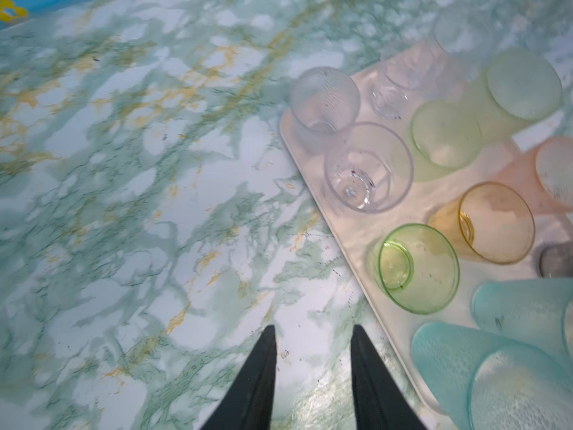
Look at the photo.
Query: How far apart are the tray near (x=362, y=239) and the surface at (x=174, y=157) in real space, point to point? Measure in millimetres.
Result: 260 millimetres
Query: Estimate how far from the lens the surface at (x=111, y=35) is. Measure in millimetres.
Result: 366 millimetres
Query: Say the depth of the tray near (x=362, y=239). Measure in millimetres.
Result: 289 millimetres
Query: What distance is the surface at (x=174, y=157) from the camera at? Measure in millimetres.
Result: 328 millimetres
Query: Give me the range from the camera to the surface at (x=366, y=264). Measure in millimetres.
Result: 284 millimetres
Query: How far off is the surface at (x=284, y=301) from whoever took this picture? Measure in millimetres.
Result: 288 millimetres
